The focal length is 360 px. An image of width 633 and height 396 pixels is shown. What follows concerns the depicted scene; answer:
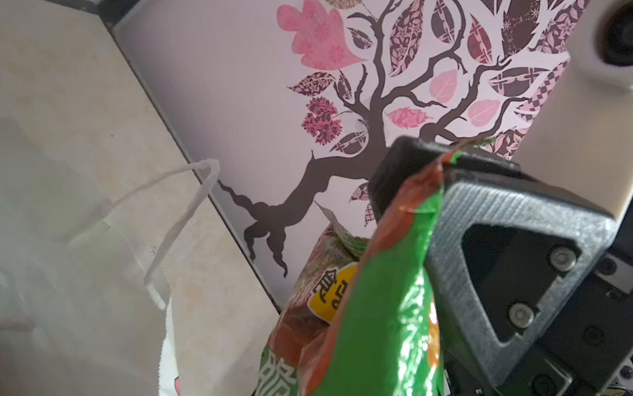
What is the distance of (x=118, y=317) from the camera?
0.27 m

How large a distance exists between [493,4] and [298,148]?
431 mm

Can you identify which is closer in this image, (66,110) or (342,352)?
(342,352)

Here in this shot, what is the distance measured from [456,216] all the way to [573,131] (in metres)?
0.10

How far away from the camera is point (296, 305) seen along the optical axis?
114 mm

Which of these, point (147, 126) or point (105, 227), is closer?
point (105, 227)

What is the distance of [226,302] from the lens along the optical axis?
0.67m

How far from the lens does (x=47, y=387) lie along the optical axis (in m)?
0.31

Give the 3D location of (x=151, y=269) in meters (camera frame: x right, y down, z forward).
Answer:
(-0.114, 0.048, 0.267)

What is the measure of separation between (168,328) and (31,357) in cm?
14.8

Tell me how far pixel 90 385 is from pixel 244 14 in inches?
25.95

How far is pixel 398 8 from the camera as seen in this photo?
65.3 cm

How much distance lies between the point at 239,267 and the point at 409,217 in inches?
28.24

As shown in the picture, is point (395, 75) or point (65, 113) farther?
point (395, 75)

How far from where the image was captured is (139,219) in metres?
0.61

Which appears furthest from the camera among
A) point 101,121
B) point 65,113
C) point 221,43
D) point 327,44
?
point 221,43

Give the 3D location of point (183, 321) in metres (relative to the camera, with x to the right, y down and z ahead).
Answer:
(-0.206, 0.185, 0.582)

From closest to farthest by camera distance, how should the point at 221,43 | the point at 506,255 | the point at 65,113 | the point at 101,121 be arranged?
the point at 506,255 → the point at 65,113 → the point at 101,121 → the point at 221,43

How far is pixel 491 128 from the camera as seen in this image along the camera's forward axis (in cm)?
63.2

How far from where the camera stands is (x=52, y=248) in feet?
0.94

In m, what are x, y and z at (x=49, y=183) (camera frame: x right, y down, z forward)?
(-0.173, -0.007, 0.262)

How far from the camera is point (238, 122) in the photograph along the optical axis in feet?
2.62

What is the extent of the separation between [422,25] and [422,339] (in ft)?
2.23
